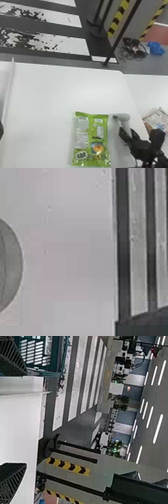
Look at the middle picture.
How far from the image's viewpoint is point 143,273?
349.8 cm

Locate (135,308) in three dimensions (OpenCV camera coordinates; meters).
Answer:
(0.457, 0.529, 3.224)

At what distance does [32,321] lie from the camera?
344mm

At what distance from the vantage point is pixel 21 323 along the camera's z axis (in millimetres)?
327

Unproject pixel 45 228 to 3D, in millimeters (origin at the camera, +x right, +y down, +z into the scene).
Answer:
(-45, -27, 373)

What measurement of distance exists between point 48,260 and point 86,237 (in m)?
0.10

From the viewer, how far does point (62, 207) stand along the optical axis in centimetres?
41.2

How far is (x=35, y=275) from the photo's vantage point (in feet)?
1.15

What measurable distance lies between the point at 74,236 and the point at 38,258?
0.302ft

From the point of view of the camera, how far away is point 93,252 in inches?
19.32

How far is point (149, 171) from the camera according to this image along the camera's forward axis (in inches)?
151.08

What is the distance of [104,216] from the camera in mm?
531

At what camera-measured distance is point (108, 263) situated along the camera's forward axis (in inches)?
21.27

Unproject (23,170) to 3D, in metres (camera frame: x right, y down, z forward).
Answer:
(-0.064, -0.086, 0.339)
